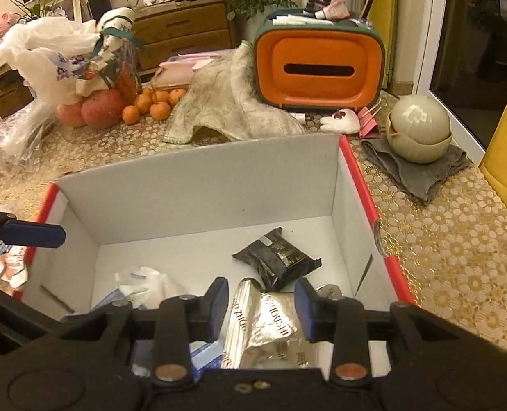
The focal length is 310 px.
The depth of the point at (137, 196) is 0.277 m.
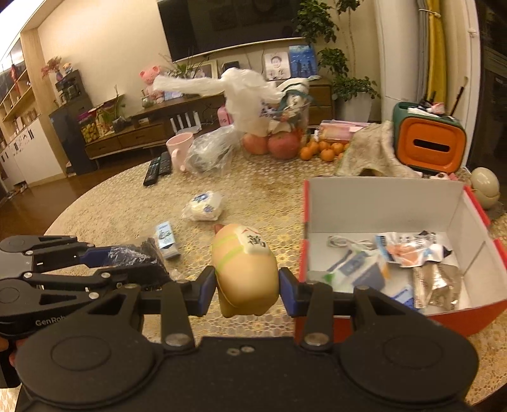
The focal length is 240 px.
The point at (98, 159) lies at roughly 2.228 m from the camera.
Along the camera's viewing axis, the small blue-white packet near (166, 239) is 0.399 m out.
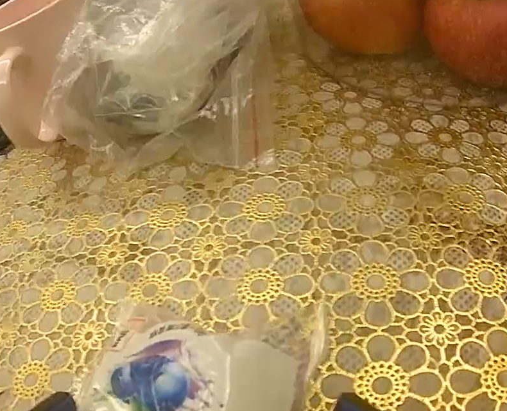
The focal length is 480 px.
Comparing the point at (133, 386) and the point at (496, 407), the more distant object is the point at (496, 407).
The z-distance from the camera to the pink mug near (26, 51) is 0.253 m.
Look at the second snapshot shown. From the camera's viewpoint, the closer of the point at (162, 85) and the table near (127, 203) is the point at (162, 85).
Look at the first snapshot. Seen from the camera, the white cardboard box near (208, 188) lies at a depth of 0.279 m.
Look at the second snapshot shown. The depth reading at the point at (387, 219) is 0.337 m.
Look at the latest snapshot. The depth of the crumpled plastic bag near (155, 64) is 0.232 m.
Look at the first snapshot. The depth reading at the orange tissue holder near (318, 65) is 0.393 m.
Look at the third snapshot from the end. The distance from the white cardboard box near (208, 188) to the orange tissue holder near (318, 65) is 0.253 m.
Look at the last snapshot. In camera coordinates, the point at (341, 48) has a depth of 0.311 m.
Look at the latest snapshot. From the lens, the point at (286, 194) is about 0.232 m away.
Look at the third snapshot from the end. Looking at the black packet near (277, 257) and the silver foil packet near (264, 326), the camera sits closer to the silver foil packet.
